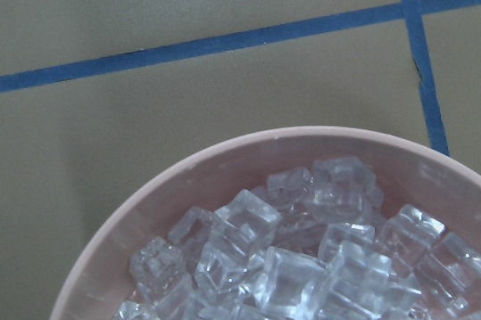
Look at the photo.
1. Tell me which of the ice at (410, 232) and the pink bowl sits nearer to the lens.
pink bowl
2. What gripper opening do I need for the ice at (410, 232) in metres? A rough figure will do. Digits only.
0.02
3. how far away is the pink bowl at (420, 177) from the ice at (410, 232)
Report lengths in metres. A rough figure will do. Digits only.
0.04
